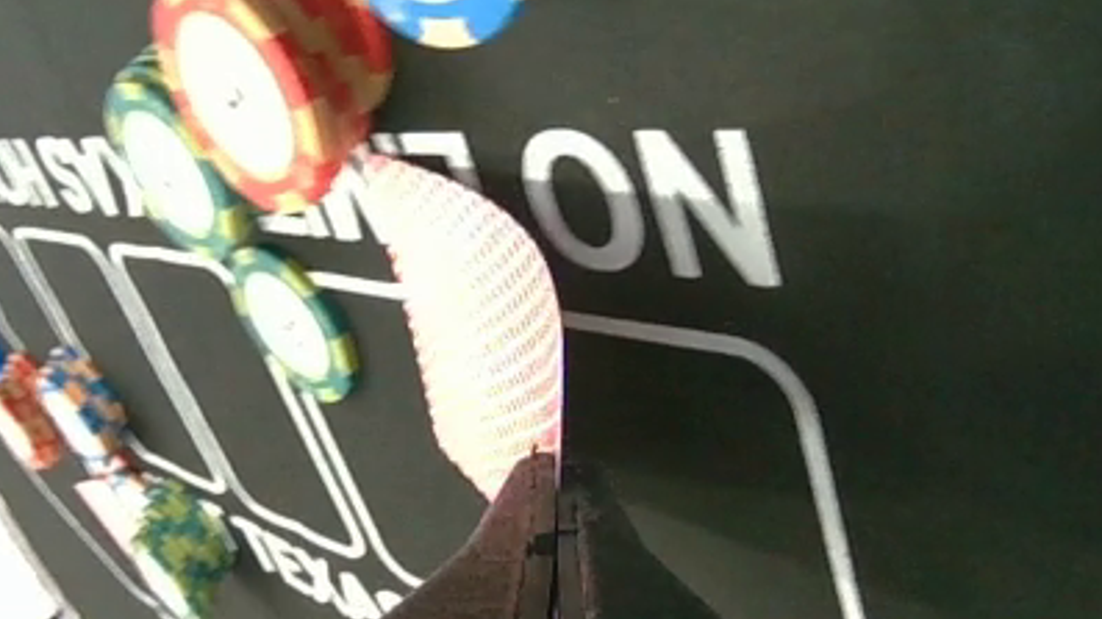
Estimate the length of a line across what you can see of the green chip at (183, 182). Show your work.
True span ~ 3.9 cm
Edges: (117, 77), (226, 251)
Apparent span = sqrt((226 - 117)**2 + (251 - 77)**2) = 205 px
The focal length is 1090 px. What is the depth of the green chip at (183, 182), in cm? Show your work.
Distance = focal length * true span / apparent span = 1090 * 3.9 / 205 = 20.7 cm
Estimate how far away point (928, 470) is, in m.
0.14
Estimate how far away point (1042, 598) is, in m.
0.14
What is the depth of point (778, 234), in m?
0.14
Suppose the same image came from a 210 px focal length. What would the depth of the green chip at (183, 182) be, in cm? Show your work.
Distance = focal length * true span / apparent span = 210 * 3.9 / 205 = 4.0 cm
